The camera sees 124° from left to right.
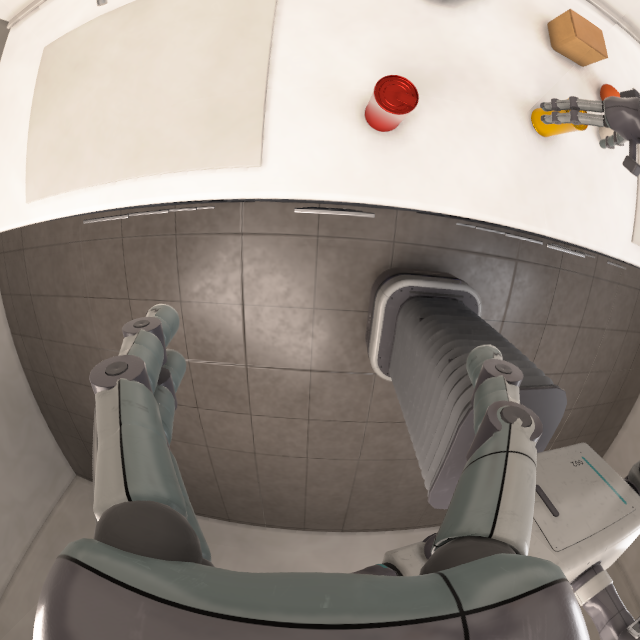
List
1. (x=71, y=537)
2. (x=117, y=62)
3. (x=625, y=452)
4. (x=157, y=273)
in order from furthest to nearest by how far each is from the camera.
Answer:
(x=625, y=452), (x=71, y=537), (x=157, y=273), (x=117, y=62)

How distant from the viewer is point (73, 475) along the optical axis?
219.9 centimetres

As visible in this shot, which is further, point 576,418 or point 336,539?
point 336,539

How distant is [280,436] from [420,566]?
1.595 meters

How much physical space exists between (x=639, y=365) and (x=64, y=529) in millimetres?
5688

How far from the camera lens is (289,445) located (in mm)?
1788

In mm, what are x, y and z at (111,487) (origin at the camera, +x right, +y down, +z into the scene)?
(-36, 29, 36)

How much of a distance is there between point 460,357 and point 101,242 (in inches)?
69.97

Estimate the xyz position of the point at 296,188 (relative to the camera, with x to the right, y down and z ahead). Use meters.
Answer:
(-0.036, -0.202, 0.424)

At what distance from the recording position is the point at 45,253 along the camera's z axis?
52.07 inches

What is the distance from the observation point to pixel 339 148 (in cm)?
39.9

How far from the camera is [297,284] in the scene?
1.390 metres

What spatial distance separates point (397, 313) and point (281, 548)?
230.7 cm

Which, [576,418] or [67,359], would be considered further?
[576,418]

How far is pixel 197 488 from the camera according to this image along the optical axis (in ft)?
6.726

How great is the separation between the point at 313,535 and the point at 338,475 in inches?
36.54

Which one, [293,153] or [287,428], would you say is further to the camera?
[287,428]

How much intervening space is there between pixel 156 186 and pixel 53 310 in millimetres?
1903

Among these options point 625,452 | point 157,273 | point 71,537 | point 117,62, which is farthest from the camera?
point 625,452

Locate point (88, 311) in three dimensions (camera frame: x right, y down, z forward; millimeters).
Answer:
(-1457, -54, 1470)

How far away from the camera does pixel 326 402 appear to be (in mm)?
1645

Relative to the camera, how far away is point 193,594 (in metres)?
0.021

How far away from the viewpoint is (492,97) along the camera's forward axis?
344mm
